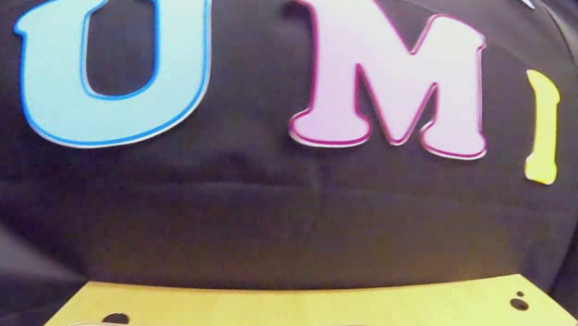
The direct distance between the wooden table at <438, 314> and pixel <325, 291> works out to 24.2 centimetres.
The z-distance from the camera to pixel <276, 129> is 40.6 centimetres.
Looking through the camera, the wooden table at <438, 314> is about 45.8 centimetres away.
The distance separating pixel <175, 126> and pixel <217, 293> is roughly 36.0 centimetres.
